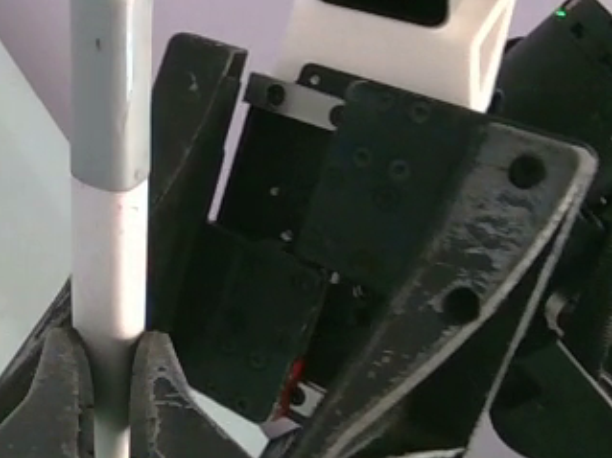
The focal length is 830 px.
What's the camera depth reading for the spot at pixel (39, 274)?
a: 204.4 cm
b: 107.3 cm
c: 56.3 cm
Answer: c
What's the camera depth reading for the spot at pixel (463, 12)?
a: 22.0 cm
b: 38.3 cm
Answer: a
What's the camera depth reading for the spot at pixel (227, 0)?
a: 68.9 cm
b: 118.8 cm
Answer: a
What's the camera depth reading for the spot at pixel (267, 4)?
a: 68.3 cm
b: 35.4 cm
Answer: a
